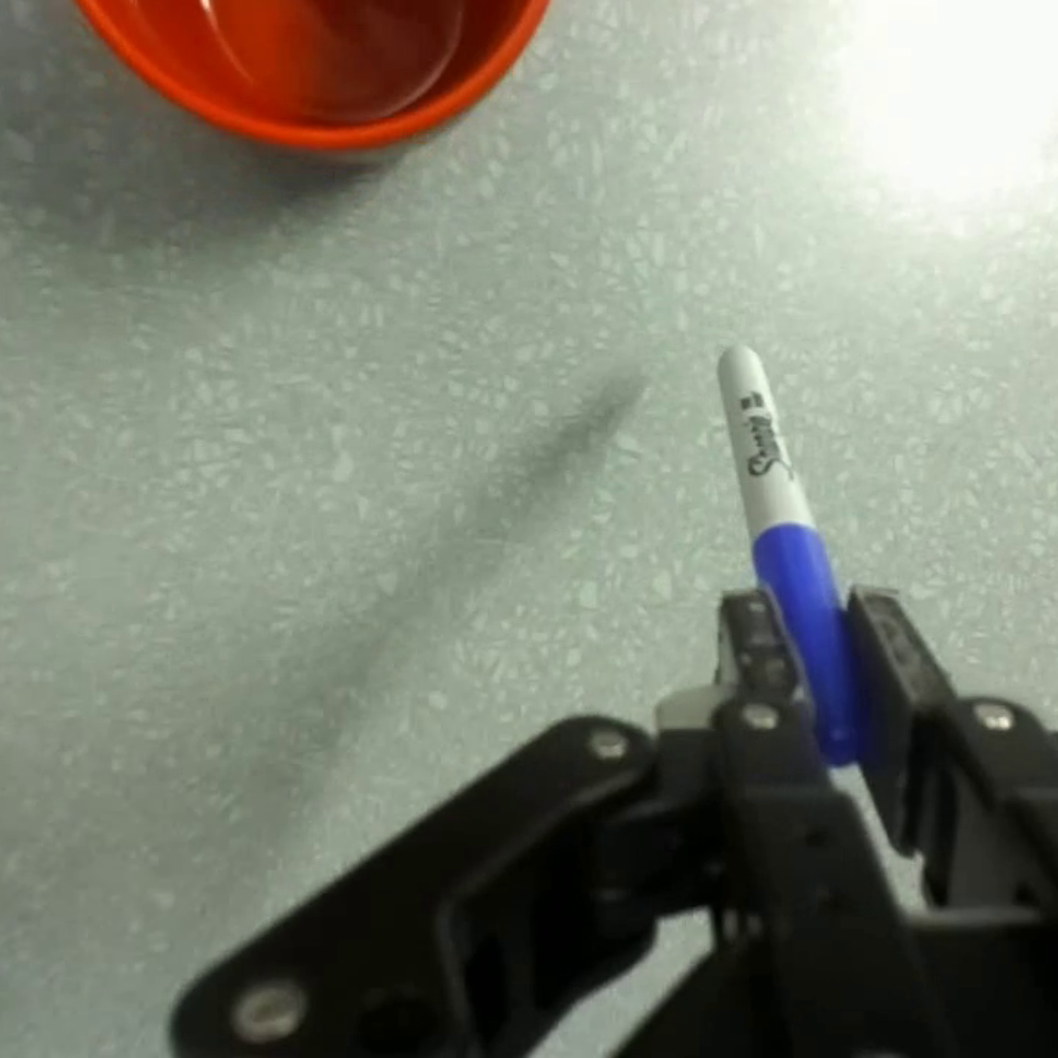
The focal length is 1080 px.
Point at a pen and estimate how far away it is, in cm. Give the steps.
Pixel: (795, 560)
Opposite edges: (755, 568), (823, 544)
Apparent span = sqrt((823 - 755)^2 + (568 - 544)^2) = 72 px
Real span: about 1.2 cm
Distance = focal length * real span / apparent span = 1080 * 1.2 / 72 = 18.0 cm
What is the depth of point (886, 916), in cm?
8.8
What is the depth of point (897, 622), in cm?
15.6
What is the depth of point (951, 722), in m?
0.126
